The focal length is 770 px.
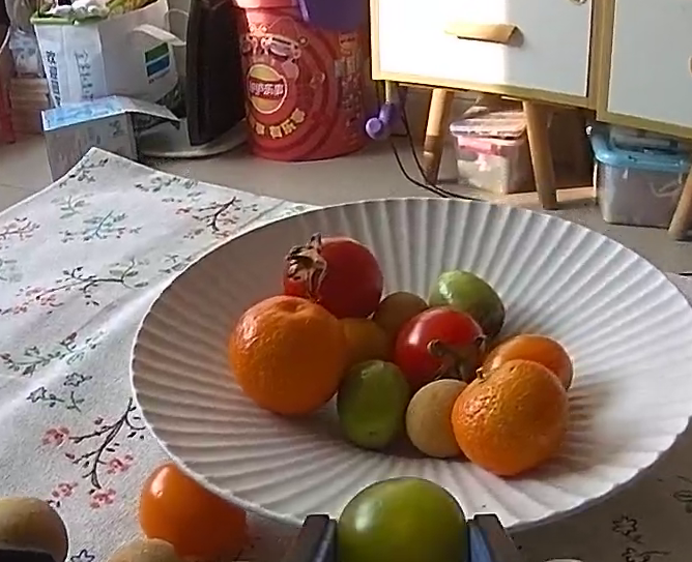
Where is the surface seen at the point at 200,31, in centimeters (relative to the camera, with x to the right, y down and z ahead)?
(-27.5, -47.0, 138.3)

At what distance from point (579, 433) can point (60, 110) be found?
1529 mm

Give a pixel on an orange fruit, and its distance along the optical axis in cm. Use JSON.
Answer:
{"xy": [190, 510], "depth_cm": 22.8}

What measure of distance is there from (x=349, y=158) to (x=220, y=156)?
27.1cm

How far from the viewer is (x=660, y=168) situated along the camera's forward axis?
43.78 inches

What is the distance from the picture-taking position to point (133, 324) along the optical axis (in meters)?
0.357

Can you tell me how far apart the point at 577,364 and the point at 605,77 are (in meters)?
0.900

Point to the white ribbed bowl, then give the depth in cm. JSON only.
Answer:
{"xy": [625, 314], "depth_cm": 29.1}

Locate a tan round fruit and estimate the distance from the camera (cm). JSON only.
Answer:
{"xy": [436, 417], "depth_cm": 25.1}

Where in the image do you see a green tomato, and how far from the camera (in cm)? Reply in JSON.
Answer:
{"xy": [400, 538], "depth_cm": 12.5}

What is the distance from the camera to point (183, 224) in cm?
46.5

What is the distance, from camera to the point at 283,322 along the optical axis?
261mm

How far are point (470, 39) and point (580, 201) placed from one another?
331 mm

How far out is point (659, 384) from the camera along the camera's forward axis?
0.246 metres

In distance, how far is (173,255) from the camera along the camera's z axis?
42.9cm

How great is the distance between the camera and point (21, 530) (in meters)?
0.168

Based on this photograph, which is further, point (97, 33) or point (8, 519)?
point (97, 33)

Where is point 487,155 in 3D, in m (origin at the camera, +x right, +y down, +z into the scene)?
(0.236, -0.214, 1.281)

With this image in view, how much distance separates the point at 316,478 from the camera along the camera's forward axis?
234 mm

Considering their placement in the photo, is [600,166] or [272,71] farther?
[272,71]

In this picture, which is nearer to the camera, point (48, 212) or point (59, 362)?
point (59, 362)
